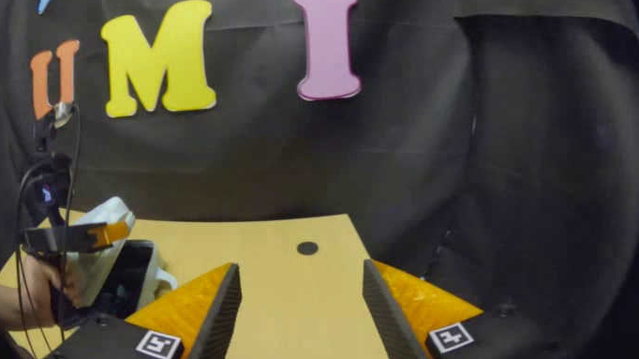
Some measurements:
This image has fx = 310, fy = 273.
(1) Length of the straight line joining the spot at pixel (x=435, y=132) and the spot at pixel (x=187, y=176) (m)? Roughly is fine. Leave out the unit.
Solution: 0.74
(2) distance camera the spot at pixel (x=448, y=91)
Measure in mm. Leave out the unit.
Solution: 840
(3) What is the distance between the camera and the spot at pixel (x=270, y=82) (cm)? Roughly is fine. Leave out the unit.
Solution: 74
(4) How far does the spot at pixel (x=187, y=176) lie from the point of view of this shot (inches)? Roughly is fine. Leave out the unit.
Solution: 32
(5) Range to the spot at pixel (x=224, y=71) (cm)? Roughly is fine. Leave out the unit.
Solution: 72
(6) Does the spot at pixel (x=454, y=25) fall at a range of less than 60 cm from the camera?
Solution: No
